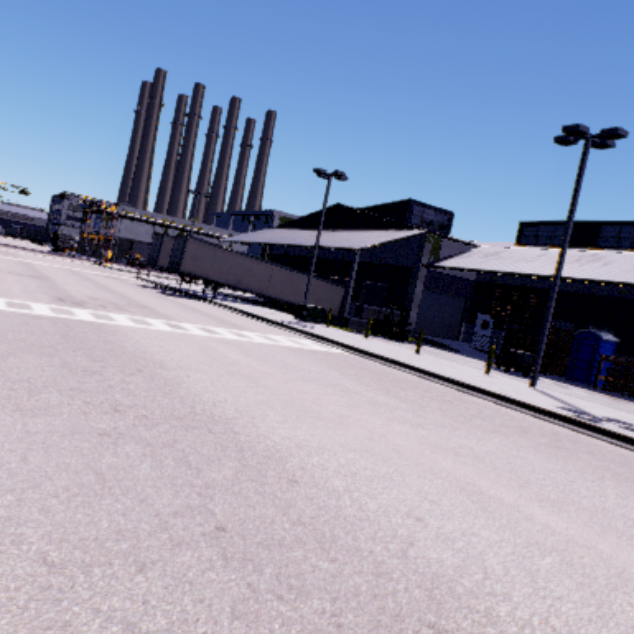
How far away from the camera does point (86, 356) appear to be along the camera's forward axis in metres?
11.1

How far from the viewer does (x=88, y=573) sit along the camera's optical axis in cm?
380

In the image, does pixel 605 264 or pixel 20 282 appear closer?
pixel 20 282

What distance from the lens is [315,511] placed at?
5.94m

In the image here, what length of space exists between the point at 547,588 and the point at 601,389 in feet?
87.1

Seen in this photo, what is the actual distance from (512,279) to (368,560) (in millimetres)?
38914

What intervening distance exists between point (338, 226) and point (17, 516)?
152 ft

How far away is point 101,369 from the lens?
1023 cm

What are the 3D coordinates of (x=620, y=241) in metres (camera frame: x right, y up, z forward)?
(20.25, 5.15, 38.76)

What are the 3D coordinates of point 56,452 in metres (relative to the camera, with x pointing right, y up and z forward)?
(-3.03, -1.58, 5.80)

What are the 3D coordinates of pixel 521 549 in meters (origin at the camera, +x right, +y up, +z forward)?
(2.24, -2.61, 6.30)

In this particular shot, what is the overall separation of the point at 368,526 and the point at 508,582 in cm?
140

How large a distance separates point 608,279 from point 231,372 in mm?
24408

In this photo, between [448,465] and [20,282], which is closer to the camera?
[448,465]

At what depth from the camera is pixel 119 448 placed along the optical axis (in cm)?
635

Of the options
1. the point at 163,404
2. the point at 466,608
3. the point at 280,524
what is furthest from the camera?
the point at 163,404

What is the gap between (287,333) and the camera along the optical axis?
86.3 ft

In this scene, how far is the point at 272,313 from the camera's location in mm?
35360

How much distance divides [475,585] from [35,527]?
4001 mm

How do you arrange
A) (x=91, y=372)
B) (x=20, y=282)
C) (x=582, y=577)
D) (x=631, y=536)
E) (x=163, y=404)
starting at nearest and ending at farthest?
(x=582, y=577), (x=631, y=536), (x=163, y=404), (x=91, y=372), (x=20, y=282)

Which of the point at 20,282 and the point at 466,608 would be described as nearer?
the point at 466,608

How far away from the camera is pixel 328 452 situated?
824 cm

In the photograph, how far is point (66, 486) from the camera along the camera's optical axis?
5.04 metres
